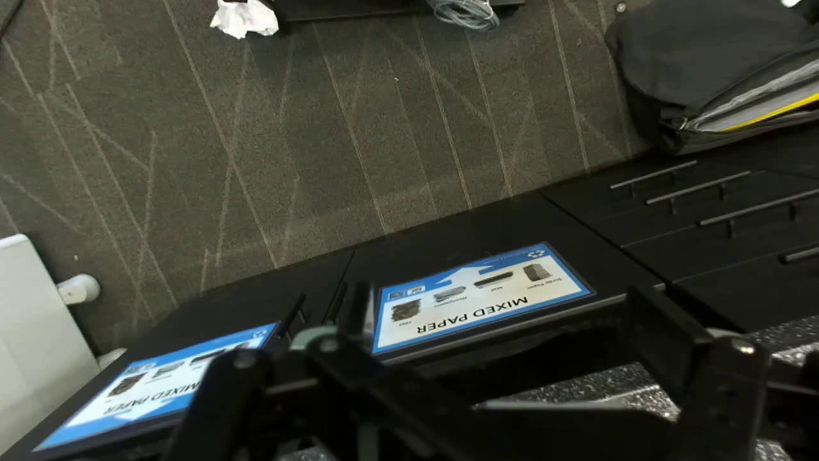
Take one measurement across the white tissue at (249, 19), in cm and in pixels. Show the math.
Real size ≈ 14.0 cm
Edge pixels: (212, 19), (276, 19)
Apparent size = 276 - 212 = 64 px
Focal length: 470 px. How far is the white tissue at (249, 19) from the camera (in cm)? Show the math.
Distance = focal length × real size / apparent size = 470 × 14.0 / 64 = 102.8 cm
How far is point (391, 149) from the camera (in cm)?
117.5
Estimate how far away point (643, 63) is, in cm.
103.7
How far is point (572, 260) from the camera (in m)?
0.668
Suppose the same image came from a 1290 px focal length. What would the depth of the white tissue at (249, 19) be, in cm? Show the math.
Distance = focal length × real size / apparent size = 1290 × 14.0 / 64 = 282.2 cm
